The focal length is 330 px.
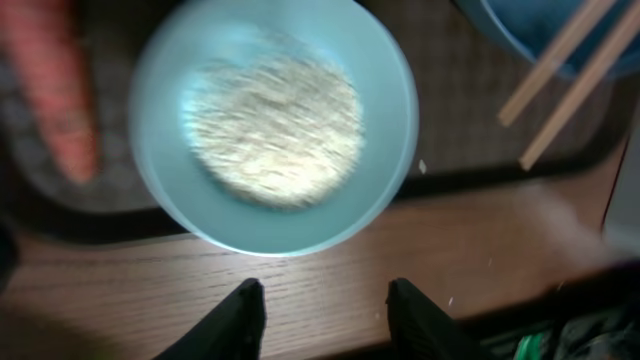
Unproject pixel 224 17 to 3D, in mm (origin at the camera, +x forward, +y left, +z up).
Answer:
(144, 44, 73)

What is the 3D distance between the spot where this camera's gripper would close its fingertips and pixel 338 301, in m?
0.16

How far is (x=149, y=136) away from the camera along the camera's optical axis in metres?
0.14

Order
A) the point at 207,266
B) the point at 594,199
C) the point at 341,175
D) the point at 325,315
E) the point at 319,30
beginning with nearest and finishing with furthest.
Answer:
1. the point at 319,30
2. the point at 341,175
3. the point at 207,266
4. the point at 325,315
5. the point at 594,199

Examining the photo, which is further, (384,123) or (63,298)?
(63,298)

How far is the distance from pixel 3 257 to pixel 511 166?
316mm

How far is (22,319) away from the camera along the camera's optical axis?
0.595ft

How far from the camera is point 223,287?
21.1 cm

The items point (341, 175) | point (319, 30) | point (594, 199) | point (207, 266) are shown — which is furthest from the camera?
point (594, 199)

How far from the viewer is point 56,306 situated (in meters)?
0.18

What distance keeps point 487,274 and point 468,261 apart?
0.03 meters

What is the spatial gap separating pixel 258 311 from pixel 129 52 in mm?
133

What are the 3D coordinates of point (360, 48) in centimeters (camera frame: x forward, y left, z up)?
(15.3, -1.8, 6.2)

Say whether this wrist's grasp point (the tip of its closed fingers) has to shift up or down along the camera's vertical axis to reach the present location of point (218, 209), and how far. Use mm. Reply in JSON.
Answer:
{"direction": "up", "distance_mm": 19}

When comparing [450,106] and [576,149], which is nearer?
[450,106]

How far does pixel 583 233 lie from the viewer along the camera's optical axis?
0.975ft

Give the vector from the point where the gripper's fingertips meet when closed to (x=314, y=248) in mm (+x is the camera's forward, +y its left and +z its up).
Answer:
(66, 3, 0)

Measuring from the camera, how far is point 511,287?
0.965 ft

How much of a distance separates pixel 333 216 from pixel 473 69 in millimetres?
130

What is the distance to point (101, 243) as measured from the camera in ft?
0.58

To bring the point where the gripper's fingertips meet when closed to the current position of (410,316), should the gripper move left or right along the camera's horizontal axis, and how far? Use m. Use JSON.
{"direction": "right", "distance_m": 0.020}

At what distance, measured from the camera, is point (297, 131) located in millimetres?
171

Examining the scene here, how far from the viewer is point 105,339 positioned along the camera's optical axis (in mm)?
200

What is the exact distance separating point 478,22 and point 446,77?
0.125 ft

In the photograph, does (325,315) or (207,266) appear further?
(325,315)

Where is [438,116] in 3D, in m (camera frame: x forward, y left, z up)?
(0.208, -0.074, 0.041)

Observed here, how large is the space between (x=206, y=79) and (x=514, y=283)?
11.94 inches
